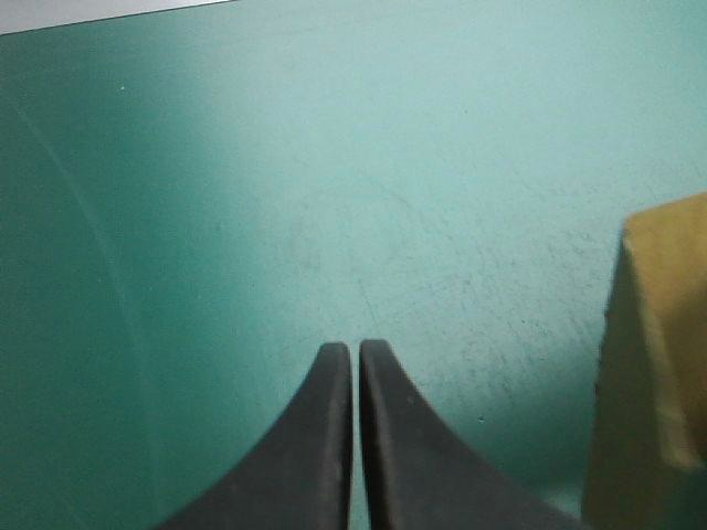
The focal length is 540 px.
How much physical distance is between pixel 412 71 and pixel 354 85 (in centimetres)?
5.4

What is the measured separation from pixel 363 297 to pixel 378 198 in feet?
0.26

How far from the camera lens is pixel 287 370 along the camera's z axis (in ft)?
1.13

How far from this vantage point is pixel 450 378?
1.152ft

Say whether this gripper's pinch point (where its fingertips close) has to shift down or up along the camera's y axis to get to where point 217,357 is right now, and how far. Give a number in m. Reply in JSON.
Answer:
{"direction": "down", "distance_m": 0.044}

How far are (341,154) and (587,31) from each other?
0.874ft

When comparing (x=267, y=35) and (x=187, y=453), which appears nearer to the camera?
(x=187, y=453)

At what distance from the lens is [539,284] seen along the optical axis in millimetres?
386

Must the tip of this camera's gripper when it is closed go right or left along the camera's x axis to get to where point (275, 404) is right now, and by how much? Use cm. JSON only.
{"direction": "left", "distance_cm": 4.6}

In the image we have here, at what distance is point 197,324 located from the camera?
0.35 m

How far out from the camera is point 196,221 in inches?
15.20

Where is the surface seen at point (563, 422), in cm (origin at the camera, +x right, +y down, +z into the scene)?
(13.4, 11.5, 34.4)

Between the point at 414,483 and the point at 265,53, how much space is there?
443 millimetres

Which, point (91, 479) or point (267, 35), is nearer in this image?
point (91, 479)

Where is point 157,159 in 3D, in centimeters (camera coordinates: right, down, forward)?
(-14.2, -5.8, 40.7)

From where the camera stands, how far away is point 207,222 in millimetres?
387

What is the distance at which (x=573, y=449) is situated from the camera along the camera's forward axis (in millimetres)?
337

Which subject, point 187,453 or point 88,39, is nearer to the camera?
point 187,453

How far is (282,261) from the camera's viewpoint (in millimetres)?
378

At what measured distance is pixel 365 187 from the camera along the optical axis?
16.13 inches

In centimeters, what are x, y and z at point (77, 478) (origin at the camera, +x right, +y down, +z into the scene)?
(-15.2, 13.5, 30.9)

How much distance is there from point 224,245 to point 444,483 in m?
0.33

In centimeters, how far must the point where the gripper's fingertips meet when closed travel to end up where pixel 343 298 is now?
24.9

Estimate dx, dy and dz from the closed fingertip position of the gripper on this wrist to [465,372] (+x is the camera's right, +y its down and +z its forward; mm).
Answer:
(74, 56, 234)
